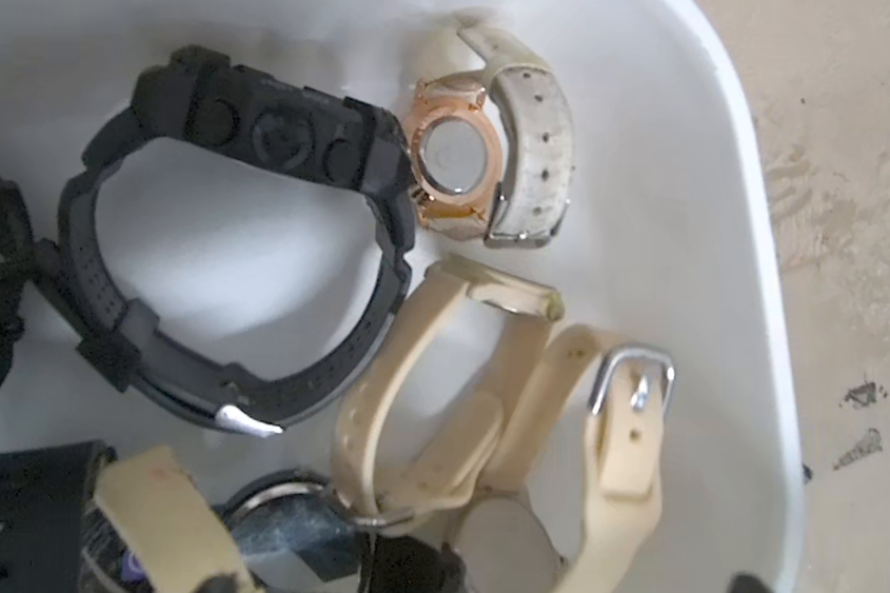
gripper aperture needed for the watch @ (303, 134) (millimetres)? 70 mm
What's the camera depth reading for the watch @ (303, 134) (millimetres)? 134 mm
